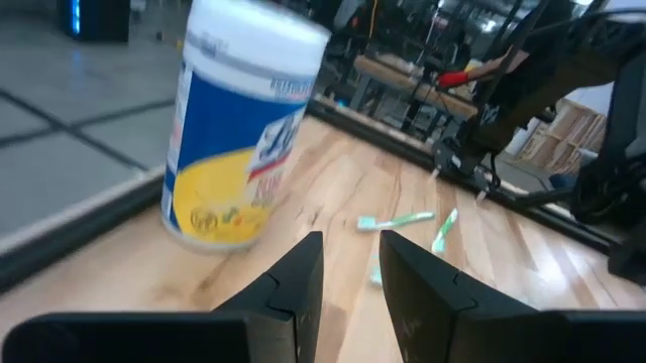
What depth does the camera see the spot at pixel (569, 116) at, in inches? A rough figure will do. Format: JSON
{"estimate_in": 180}

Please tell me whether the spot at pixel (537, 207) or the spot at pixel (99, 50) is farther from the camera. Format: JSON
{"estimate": "spot at pixel (99, 50)"}

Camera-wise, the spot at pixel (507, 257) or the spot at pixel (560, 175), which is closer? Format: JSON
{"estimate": "spot at pixel (507, 257)"}

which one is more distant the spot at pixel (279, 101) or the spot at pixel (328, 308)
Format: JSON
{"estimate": "spot at pixel (328, 308)"}

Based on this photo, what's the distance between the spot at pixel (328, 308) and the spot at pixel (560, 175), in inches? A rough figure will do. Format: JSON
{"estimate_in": 121}

